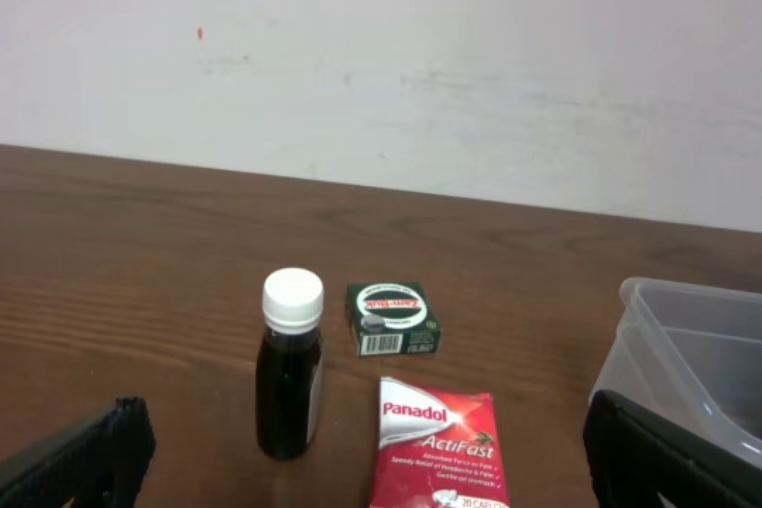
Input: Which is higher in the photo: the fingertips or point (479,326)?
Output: point (479,326)
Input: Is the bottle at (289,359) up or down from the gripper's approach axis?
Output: down
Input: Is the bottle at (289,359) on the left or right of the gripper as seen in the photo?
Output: left
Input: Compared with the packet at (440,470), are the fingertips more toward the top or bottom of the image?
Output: top
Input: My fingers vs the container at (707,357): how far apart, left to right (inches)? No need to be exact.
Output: right: 9 in
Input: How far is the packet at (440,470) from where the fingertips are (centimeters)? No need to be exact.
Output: about 16 cm
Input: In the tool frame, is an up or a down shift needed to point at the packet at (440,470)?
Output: down
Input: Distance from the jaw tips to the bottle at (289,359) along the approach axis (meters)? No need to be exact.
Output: about 0.11 m
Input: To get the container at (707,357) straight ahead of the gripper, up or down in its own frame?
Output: down
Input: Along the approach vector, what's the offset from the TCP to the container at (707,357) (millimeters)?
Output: about 178 mm
